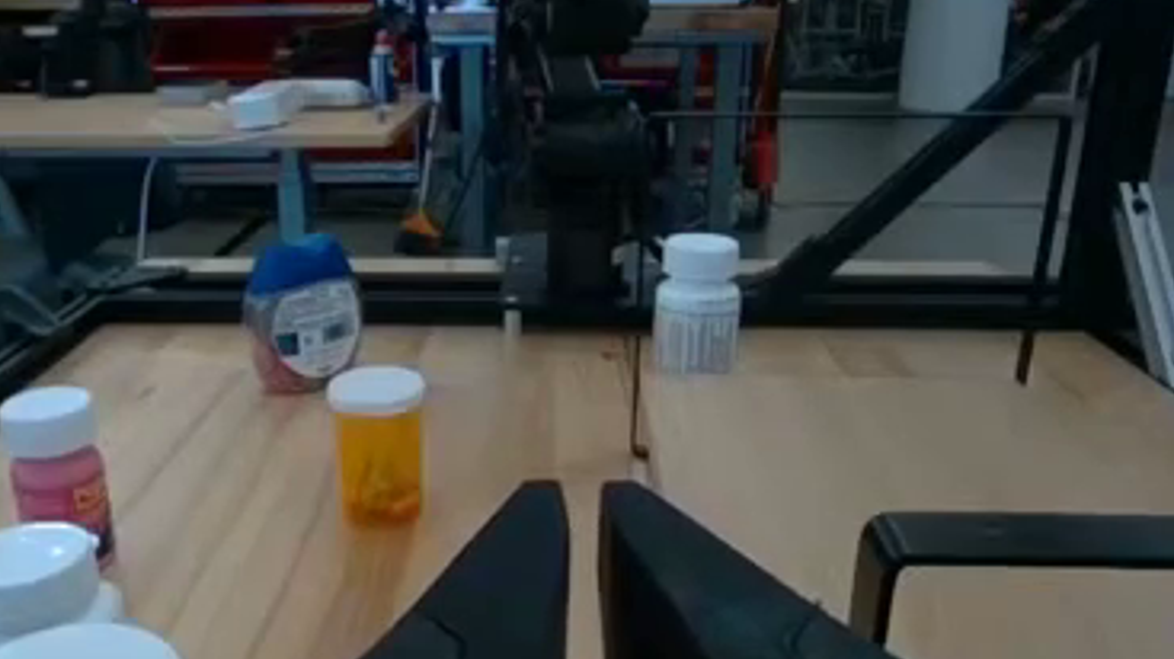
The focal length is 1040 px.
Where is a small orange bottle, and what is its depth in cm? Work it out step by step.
Pixel: (379, 443)
Opposite edges: (375, 366), (375, 523)
Apparent size = 523 - 366 = 157 px
Real size ≈ 7.5 cm
Distance = focal length · real size / apparent size = 1040 · 7.5 / 157 = 49.7 cm
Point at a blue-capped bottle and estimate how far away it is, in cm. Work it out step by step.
Pixel: (302, 308)
Opposite edges: (284, 240), (321, 389)
Apparent size = √((321 - 284)² + (389 - 240)²) = 154 px
Real size ≈ 9.6 cm
Distance = focal length · real size / apparent size = 1040 · 9.6 / 154 = 64.8 cm
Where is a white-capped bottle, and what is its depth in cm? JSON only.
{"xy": [30, 583], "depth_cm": 30.0}
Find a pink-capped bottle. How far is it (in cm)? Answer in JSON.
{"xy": [49, 459], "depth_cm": 43.4}
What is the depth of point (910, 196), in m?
0.724
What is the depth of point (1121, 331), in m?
0.735
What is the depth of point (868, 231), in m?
0.739
